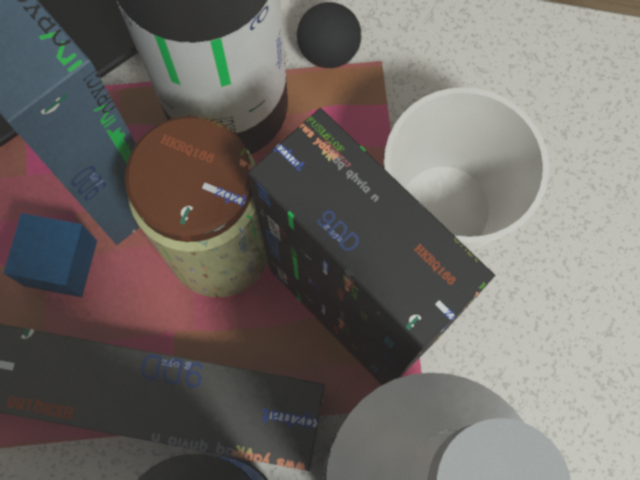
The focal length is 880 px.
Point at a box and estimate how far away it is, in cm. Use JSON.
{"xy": [360, 248], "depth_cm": 33.7}
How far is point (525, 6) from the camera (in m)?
0.563
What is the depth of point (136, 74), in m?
0.550
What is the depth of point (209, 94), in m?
0.440
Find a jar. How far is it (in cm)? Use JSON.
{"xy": [198, 204], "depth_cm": 38.5}
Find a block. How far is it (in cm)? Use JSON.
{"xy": [51, 255], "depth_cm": 48.1}
